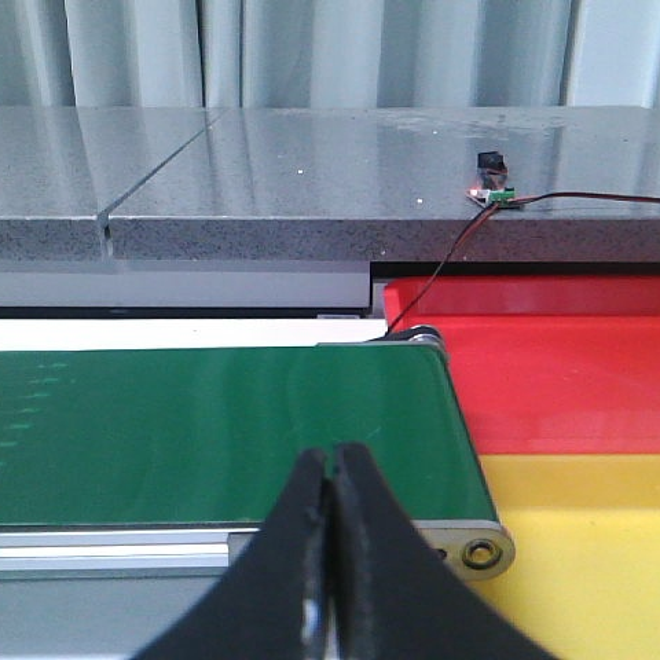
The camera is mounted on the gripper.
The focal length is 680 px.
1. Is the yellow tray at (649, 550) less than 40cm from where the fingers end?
Yes.
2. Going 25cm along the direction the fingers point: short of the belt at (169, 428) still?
No.
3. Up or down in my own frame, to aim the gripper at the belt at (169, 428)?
In the tool frame, the vertical direction toward the belt at (169, 428) is down.
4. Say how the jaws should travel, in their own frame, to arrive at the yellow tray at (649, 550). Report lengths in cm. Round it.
Using the gripper's own axes, the move from the fingertips to the yellow tray at (649, 550) is 16cm to the right, 16cm down and 18cm forward.
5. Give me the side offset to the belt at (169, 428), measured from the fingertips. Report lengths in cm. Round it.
8cm to the left to line up with the belt at (169, 428).
